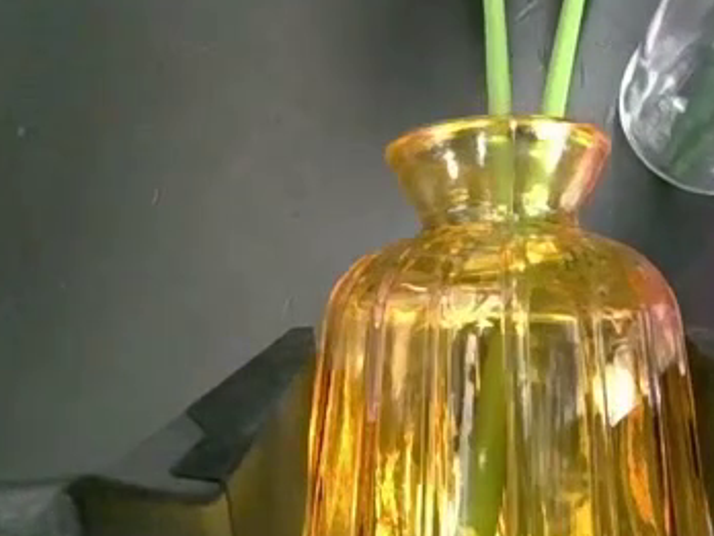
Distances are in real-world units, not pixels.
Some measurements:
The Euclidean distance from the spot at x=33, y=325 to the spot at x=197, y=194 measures 63 millimetres.
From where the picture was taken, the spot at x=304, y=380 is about 89 millimetres away.
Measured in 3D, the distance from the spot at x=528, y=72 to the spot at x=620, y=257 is 140 millimetres.
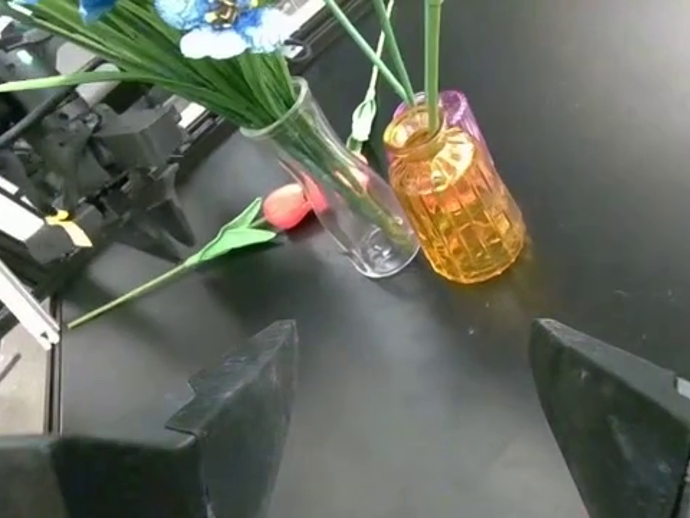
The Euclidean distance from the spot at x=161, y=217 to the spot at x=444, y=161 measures 301 millimetres.
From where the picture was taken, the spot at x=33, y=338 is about 591 millimetres away.
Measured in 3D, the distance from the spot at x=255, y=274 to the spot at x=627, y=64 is 345 millimetres.
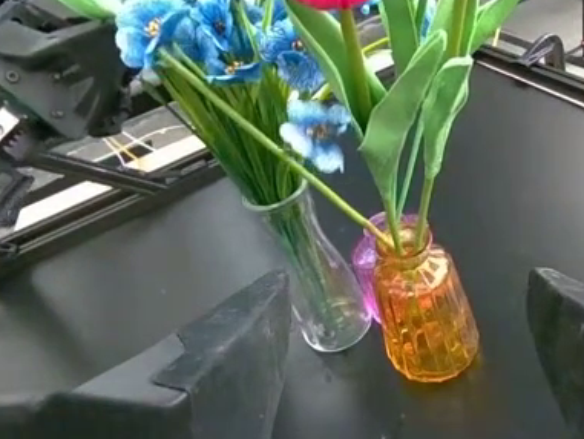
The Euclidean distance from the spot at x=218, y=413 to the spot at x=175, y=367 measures 9 millimetres.
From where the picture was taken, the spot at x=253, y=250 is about 542 millimetres away.
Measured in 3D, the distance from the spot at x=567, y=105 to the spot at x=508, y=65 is 139 millimetres.
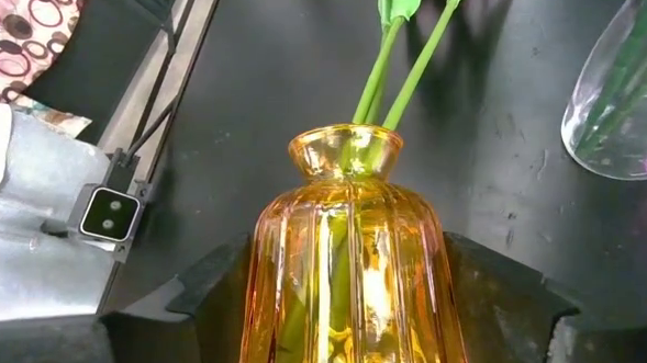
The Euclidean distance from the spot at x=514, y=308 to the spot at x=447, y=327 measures 18 millimetres.
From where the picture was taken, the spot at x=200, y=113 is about 363 millimetres away.
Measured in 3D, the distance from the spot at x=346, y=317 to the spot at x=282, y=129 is 240 millimetres.
